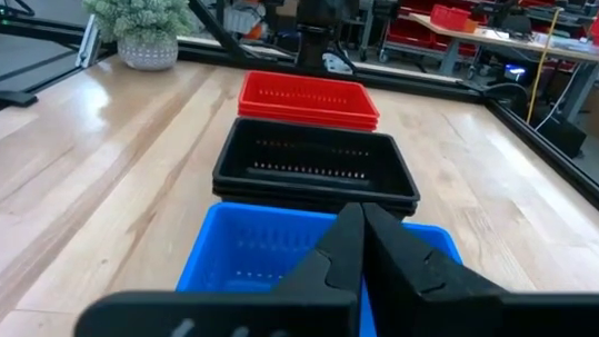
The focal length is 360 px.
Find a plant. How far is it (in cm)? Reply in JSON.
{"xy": [137, 7], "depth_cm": 52.1}
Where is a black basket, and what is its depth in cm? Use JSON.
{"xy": [327, 168], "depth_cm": 37.1}
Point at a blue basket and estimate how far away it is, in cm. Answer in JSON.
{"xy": [255, 240], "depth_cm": 23.2}
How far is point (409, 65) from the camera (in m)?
4.275
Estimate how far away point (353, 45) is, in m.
4.477
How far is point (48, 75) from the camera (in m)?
0.532
